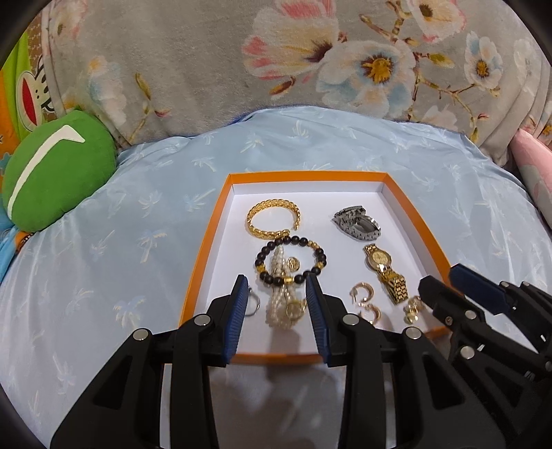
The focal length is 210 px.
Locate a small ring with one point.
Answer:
(252, 306)

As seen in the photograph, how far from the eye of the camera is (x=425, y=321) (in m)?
0.13

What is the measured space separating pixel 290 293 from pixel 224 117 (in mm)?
391

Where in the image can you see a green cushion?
(55,176)

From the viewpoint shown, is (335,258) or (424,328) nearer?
(424,328)

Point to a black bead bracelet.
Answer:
[291,259]

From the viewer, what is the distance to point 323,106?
38.6 cm

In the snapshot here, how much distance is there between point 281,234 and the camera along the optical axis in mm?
206

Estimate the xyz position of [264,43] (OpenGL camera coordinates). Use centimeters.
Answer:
(-2.1, 32.1, -27.4)

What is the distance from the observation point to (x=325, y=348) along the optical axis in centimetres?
6.8

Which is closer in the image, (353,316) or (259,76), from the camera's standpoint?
(353,316)

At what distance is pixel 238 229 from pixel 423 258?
193 mm

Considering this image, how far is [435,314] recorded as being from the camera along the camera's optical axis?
0.09 m

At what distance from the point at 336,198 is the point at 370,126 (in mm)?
204

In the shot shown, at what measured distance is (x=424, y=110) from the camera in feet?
1.16

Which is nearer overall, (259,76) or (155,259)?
(155,259)

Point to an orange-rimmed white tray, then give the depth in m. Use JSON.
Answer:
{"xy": [207, 242], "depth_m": 0.175}

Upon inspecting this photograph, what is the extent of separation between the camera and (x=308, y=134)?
331mm

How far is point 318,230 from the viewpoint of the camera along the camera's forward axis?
0.21m

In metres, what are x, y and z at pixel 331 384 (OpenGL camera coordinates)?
(0.036, -0.104, -0.105)

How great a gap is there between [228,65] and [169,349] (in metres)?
0.43

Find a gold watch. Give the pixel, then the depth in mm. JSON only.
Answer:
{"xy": [384, 273], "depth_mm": 163}

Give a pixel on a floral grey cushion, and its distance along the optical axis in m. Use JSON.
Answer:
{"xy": [310, 59], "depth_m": 0.300}
